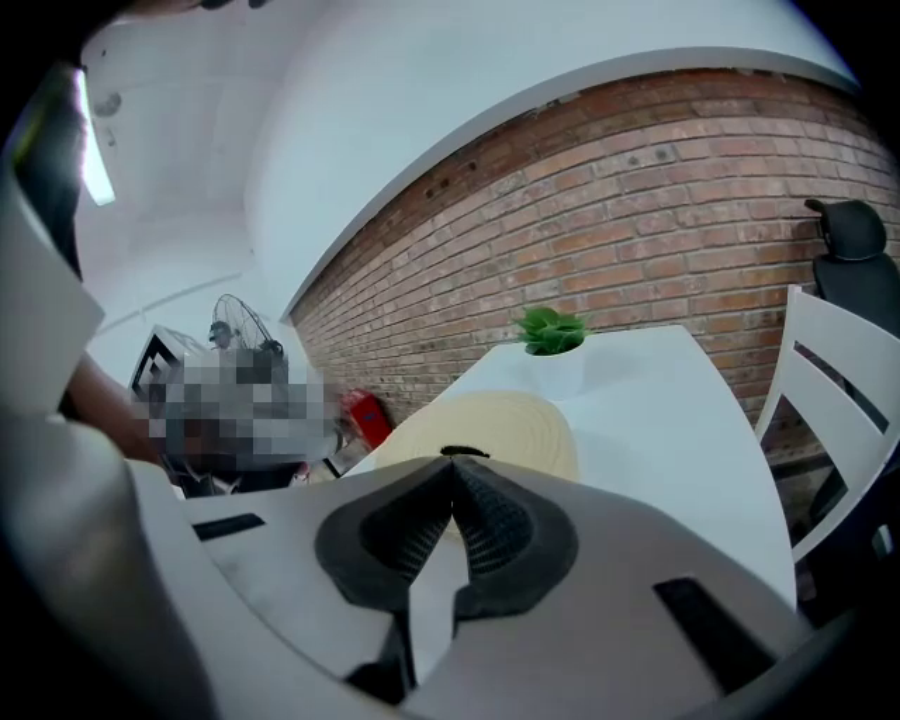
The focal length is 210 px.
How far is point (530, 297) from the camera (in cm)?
65.8
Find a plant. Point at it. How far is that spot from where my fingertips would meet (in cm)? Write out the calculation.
Where the fingertips would meet: pixel (437, 456), depth ≈ 10.7 cm
Plant: pixel (553, 332), depth ≈ 32.1 cm
Forward = object depth − fingertip depth = 32.1 − 10.7 = 21.4 cm
Right of the fingertips ≈ 17.1 cm
Down from the fingertips ≈ -9.0 cm
Distance = √(forward² + right² + down²) = √(21.4² + 17.1² + (-9.0)²) = 28.8 cm
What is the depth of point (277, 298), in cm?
178.6
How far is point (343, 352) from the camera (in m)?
1.591
